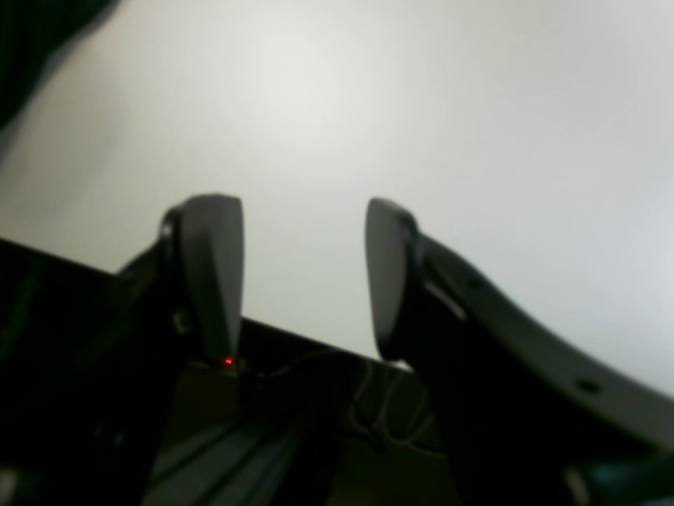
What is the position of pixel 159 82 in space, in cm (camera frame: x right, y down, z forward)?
(-10.6, -10.1, 22.0)

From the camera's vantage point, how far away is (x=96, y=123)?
0.221m

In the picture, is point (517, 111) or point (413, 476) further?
point (413, 476)

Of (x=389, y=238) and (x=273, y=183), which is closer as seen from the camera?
(x=389, y=238)

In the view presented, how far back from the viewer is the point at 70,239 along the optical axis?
21.1 centimetres

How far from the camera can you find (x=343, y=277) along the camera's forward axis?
0.192 metres

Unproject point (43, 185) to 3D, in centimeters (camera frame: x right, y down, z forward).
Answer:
(-17.7, -4.1, 21.7)

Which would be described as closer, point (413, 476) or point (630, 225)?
point (630, 225)

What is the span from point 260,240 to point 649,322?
0.179 metres

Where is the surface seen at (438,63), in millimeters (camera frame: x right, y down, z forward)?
(53, -100, 208)

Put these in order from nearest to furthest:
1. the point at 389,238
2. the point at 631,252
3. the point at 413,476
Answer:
the point at 389,238 < the point at 631,252 < the point at 413,476

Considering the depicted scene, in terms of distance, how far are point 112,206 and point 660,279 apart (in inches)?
10.83

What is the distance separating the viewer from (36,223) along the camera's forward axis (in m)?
0.214

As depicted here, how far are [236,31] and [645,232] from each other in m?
0.233

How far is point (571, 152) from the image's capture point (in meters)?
0.194

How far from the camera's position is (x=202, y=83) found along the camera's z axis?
8.54 inches

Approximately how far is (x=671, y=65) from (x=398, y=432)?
80.8 cm

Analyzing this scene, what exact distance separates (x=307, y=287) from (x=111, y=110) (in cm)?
16.1

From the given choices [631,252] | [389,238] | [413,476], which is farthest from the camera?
[413,476]

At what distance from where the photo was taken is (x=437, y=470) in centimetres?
83.3

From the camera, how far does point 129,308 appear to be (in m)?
0.070

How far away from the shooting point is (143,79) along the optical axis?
0.724 feet

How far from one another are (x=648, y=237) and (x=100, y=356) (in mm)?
218
